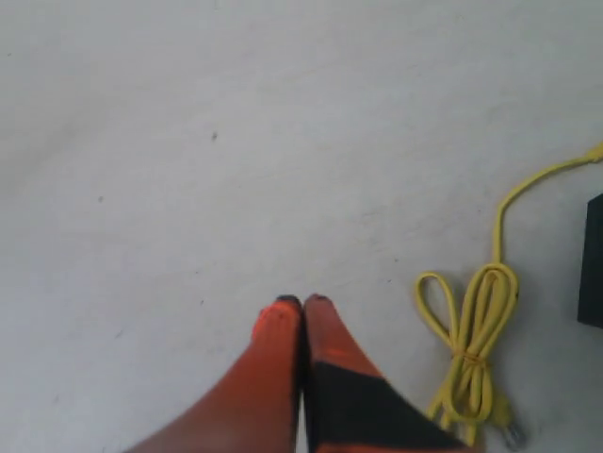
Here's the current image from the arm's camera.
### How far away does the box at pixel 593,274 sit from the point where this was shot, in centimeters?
about 28.0 cm

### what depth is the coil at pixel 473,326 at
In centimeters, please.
about 27.1 cm

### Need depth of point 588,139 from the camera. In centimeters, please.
about 32.8 cm

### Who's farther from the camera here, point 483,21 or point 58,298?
point 483,21

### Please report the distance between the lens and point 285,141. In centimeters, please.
about 32.3 cm

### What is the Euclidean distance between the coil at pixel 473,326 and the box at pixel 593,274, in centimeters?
about 8.1 cm

